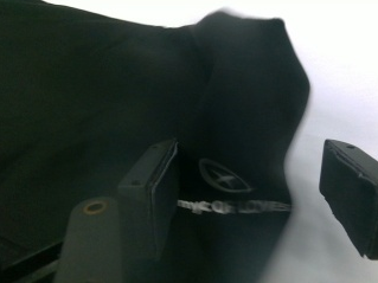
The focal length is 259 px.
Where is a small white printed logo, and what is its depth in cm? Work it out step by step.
Pixel: (225, 177)
Edges: (199, 166), (245, 193)
Size in the image = √((245 − 199)² + (193 − 166)²) = 53 px
Physical size ≈ 2.7 cm
Depth = focal length × physical size / size in the image = 259 × 2.7 / 53 = 13.2 cm
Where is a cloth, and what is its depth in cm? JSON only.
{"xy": [243, 105], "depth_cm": 13.9}
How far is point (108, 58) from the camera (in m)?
0.163
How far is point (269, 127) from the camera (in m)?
0.134
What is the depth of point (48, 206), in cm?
12.8
